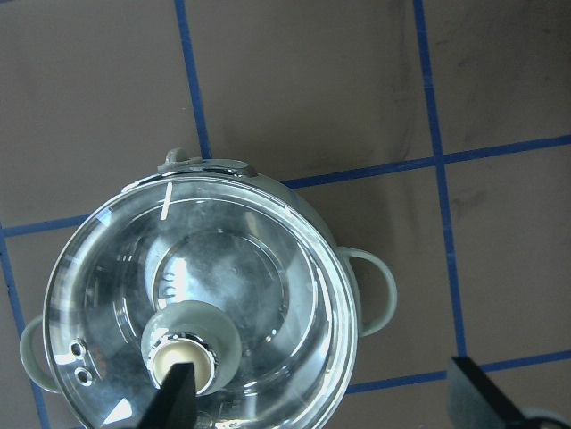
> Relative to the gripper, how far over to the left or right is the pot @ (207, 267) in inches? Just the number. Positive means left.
+3.4
